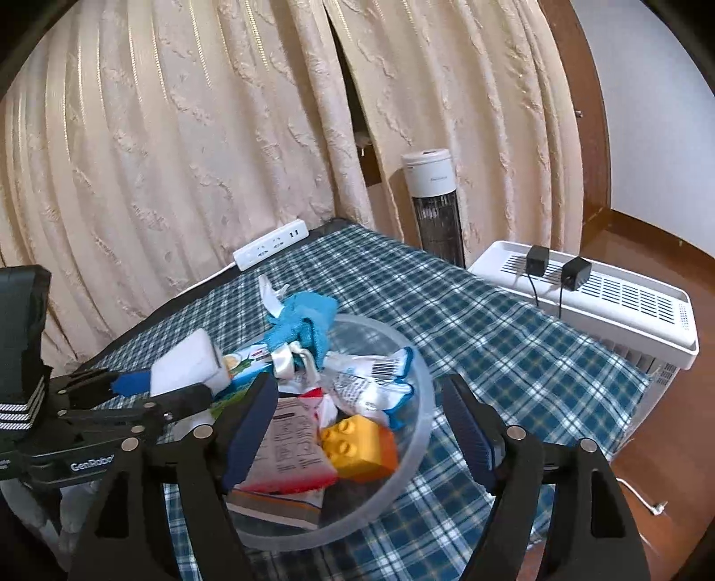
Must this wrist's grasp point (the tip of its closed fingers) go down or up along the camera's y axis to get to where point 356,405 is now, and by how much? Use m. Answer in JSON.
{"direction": "down", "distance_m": 0.033}

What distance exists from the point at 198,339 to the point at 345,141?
519mm

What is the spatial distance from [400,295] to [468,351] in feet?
0.413

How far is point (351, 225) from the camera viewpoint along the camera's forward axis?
0.612 metres

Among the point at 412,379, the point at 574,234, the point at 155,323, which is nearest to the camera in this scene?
the point at 412,379

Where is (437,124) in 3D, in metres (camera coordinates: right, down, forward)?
(0.197, -0.447, 0.563)

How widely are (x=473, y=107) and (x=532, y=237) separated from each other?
54.0 cm

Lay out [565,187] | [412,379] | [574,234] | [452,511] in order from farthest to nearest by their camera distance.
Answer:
[574,234] → [565,187] → [412,379] → [452,511]

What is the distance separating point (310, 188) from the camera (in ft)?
2.016

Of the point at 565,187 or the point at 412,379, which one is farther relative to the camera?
the point at 565,187

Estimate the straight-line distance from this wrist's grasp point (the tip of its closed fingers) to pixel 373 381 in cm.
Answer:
6.2

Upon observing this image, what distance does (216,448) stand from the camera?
2.58 inches

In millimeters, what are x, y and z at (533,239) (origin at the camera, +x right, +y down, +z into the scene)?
(677, -243, 889)

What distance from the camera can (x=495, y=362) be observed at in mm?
208

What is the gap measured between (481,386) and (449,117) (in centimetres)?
63.7

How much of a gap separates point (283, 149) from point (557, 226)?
3.513 feet

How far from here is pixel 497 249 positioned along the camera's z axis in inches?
23.53

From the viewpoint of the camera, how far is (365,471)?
14.7 cm

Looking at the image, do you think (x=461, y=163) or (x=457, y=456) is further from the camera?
(x=461, y=163)

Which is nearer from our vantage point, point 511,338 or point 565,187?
point 511,338

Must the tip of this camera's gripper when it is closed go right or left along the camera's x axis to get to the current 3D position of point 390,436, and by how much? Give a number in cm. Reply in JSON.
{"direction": "right", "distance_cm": 2.0}

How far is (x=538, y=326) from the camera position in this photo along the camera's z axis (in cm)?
21.9

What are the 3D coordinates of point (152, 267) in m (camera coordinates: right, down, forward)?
(-0.497, -0.085, 0.523)

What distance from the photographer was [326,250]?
0.531 meters

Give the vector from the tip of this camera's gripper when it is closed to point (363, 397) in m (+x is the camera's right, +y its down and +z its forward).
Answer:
(0.002, 0.028, 0.050)

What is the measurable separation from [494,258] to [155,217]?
783 mm

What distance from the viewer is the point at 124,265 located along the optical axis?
48.1 cm
